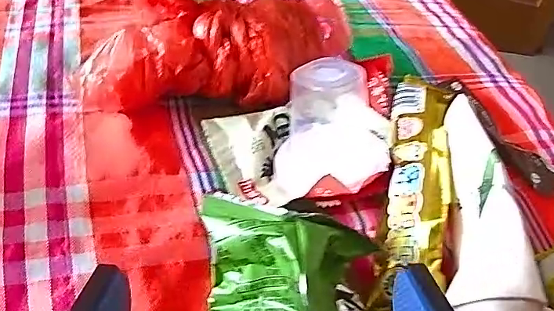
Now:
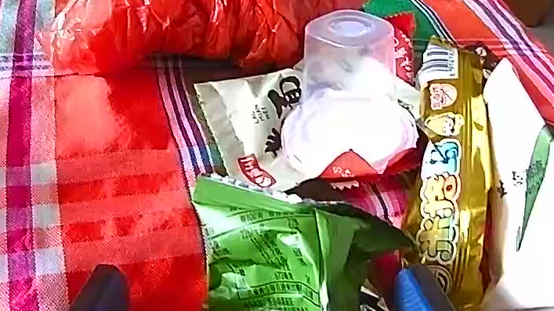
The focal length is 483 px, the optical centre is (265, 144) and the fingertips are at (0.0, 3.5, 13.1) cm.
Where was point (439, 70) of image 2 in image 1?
[408, 106]
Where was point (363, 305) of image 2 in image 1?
[341, 300]
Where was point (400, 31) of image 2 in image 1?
[378, 72]
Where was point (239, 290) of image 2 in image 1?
[238, 285]
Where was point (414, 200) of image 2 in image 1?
[384, 215]
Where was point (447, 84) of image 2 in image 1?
[414, 118]
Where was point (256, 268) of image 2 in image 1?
[251, 266]
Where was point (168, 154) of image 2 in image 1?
[180, 178]
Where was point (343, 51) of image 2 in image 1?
[324, 92]
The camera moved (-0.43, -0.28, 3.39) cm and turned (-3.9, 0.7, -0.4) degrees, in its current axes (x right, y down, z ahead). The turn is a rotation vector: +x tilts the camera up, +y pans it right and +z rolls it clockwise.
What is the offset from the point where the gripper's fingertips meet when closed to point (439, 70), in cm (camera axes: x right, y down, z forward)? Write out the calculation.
Same point in image 1: (408, 106)
Lens distortion: too large to triangulate
Depth ≈ 16.7 cm
Right of the camera ≈ 6.4 cm
Down from the camera ≈ -2.7 cm
Offset = (right, down, depth) − fingertips = (6.4, -2.7, 16.7) − (0.0, 3.5, 13.1) = (6.4, -6.2, 3.6) cm
If I closed now, would that point be between the fingertips? no
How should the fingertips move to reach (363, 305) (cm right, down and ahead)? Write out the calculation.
Same point in image 1: (341, 300)
Lens distortion: small
With the camera's turn undone = (341, 300) rotated by (3.9, -0.7, 0.4) degrees = (333, 265)
Disparity in y = 265 − 305 = -40 px
Pixels from centre = 265 − 144 = 121 px
Depth = (focal length × move down − pixels from centre × move ahead) / disparity = (483 × (-0.28) − 121 × 3.39) / (-40) = (-135.24 − 410.19) / (-40) = -545.43 / (-40) = 13.6 cm
Right of the camera ≈ 2.9 cm
Down from the camera ≈ 4.8 cm
Offset = (right, down, depth) − fingertips = (2.9, 4.8, 13.6) − (0.0, 3.5, 13.1) = (2.9, 1.3, 0.5) cm
If I closed now, would that point be between the fingertips? maybe
